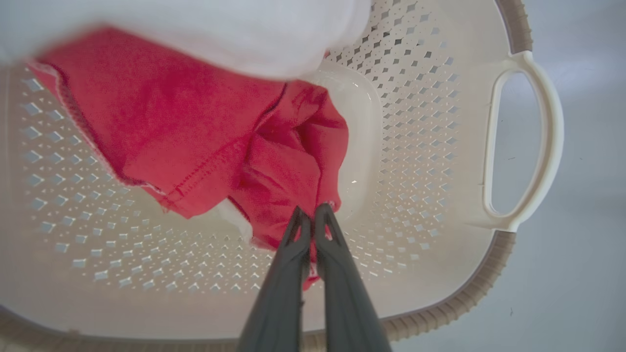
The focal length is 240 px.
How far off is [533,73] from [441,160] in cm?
7.4

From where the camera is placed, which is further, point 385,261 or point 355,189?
point 355,189

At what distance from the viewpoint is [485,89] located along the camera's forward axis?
0.14 meters

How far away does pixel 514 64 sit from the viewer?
0.12 metres

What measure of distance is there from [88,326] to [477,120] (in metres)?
0.25

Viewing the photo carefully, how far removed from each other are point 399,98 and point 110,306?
0.820ft

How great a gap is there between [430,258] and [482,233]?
0.04 meters

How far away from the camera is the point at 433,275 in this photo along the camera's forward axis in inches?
6.18

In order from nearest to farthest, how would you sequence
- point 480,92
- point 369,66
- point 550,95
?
point 550,95 < point 480,92 < point 369,66

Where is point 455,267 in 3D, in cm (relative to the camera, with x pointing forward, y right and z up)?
(15.1, 9.0, -6.2)

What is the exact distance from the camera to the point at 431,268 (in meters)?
0.16

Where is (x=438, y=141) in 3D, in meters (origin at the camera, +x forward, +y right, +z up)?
(0.176, 0.092, 0.022)

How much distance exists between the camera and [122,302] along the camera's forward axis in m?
0.14

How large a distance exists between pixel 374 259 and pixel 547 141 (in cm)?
13.3

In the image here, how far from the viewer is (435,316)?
0.444 feet

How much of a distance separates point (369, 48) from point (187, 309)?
0.768 feet

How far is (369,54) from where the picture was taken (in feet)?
0.67

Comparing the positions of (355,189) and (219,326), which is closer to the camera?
(219,326)

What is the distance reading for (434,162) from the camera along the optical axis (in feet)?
0.58

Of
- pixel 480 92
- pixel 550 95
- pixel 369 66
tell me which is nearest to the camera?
pixel 550 95

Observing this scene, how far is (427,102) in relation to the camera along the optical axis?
182 millimetres

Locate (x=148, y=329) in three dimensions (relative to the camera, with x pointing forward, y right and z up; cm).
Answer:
(12.5, -9.1, -8.7)
